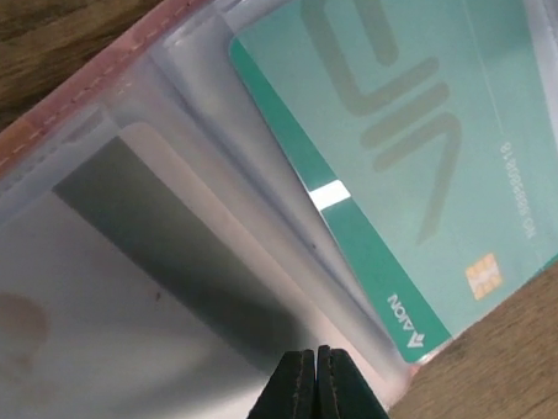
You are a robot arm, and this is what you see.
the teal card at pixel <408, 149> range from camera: 9 cm
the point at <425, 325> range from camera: 11 cm
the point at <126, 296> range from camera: 8 cm
